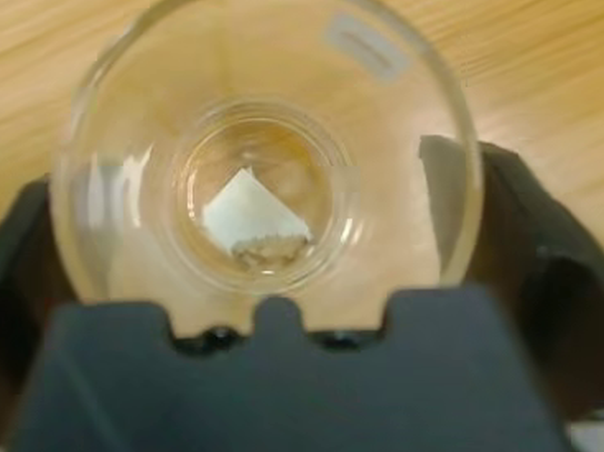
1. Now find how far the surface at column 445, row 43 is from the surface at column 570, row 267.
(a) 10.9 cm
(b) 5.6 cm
(a) 10.9 cm
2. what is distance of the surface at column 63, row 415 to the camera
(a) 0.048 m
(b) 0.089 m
(a) 0.048 m
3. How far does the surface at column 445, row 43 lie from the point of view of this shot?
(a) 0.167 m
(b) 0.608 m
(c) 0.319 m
(a) 0.167 m
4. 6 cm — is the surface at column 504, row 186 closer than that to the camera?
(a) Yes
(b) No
(b) No
